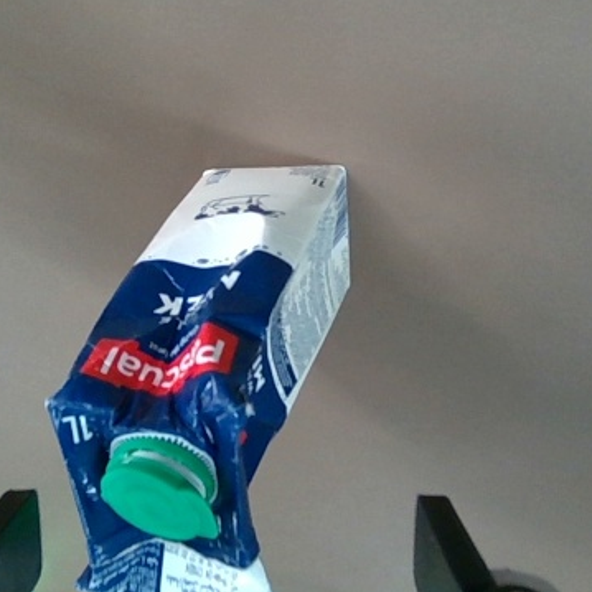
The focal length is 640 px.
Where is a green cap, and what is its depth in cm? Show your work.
Location: (160, 482)
Edges: (101, 486), (216, 486)
Size in the image = 216 - 101 = 115 px
True size ≈ 3.1 cm
Depth = focal length * true size / size in the image = 640 * 3.1 / 115 = 17.3 cm
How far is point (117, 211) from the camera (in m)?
0.355
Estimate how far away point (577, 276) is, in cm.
31.9
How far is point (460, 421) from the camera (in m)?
0.379
